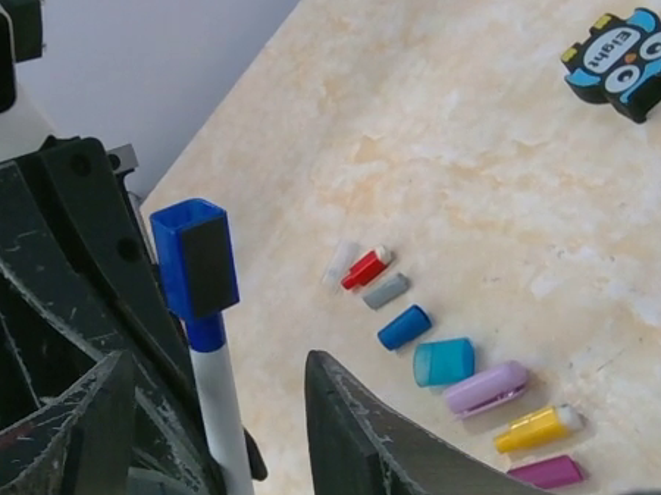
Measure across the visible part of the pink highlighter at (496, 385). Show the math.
True size ≈ 4.2 cm
Endpoints: (449, 406), (526, 373)
Size in the image = √((526 − 449)² + (406 − 373)²) = 84 px
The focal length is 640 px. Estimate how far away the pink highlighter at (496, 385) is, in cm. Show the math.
Distance from the camera = focal length × true size ÷ size in the image = 640 × 4.2 ÷ 84 = 32.0 cm
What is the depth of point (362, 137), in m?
0.545
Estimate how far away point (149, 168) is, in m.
0.882
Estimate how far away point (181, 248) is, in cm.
12.7
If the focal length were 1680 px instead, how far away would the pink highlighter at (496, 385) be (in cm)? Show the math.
Distance from the camera = focal length × true size ÷ size in the image = 1680 × 4.2 ÷ 84 = 84.0 cm
